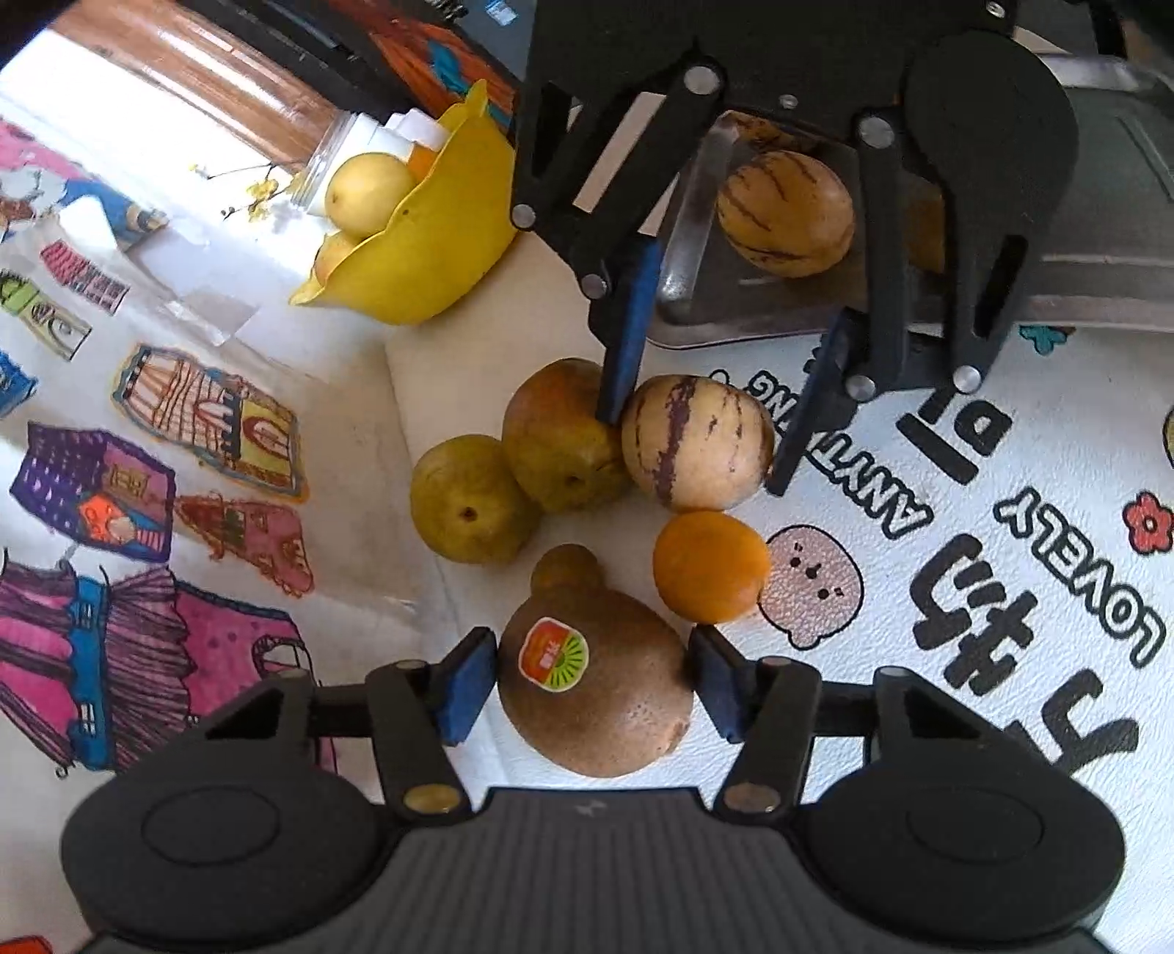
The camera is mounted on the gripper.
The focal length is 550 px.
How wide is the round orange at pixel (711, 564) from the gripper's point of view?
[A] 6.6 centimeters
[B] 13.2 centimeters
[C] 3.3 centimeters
[C] 3.3 centimeters
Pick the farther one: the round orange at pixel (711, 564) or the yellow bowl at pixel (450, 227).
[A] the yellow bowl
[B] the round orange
[A] the yellow bowl
